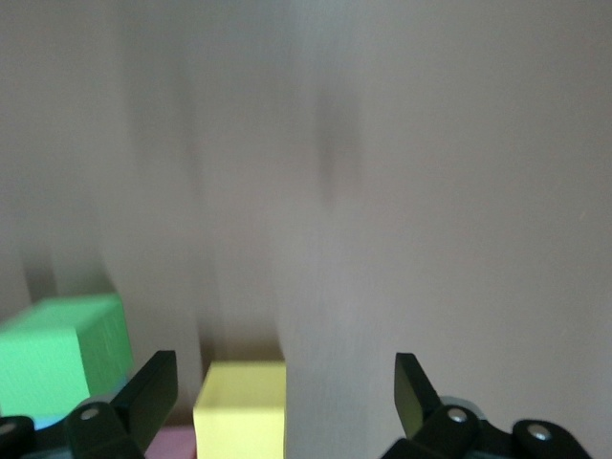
[request] If a robot used the yellow cube seen at x=241, y=406's position as its estimate of where the green cube seen at x=65, y=349 is, which way would that estimate be off in the image, left or right?
[reply] Right.
[request] Using pixel coordinates with the origin at the top-left corner, does the yellow cube seen at x=241, y=406 have a smaller x value than the green cube seen at x=65, y=349?
[reply] No.
